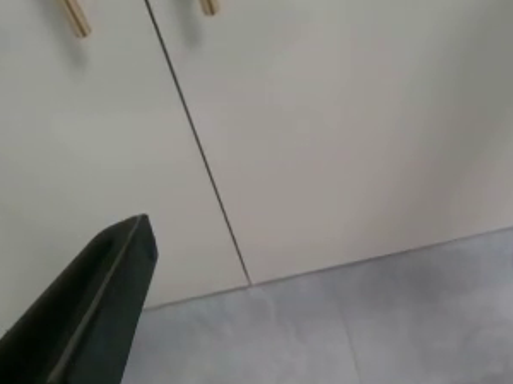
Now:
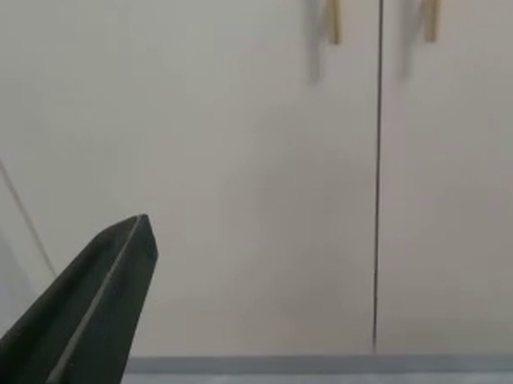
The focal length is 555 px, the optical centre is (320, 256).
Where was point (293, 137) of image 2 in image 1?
[80, 127]
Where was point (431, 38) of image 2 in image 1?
[211, 10]
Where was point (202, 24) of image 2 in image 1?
out of view
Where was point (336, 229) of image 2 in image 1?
[169, 199]
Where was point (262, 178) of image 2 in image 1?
[62, 172]
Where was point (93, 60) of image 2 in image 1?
out of view
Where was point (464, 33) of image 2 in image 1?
out of view
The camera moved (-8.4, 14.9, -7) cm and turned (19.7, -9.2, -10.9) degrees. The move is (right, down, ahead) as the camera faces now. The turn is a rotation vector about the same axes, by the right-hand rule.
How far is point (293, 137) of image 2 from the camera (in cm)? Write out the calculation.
Same point in image 1: (80, 127)
Lens distortion: small
Corrected for the turn = (80, 127) rotated by (-19.7, 9.2, 10.9) degrees = (194, 290)
Parallax in y = 290 − 137 = 153 px
Pixels from centre = 290 − 256 = 34 px
Depth = (focal length × move down − pixels from centre × move ahead) / parallax = (555 × 14.9 − 34 × (-7)) / 153 = (8269.5 − (-238)) / 153 = 8507.5 / 153 = 55.6 cm
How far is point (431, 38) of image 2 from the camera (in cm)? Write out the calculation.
Same point in image 1: (211, 10)
Lens distortion: small
Corrected for the turn = (211, 10) rotated by (-19.7, 9.2, 10.9) degrees = (334, 210)
Parallax in y = 210 − 38 = 172 px
Pixels from centre = 210 − 256 = -46 px
Depth = (focal length × move down − pixels from centre × move ahead) / parallax = (555 × 14.9 − (-46) × (-7)) / 172 = (8269.5 − 322) / 172 = 7947.5 / 172 = 46.2 cm
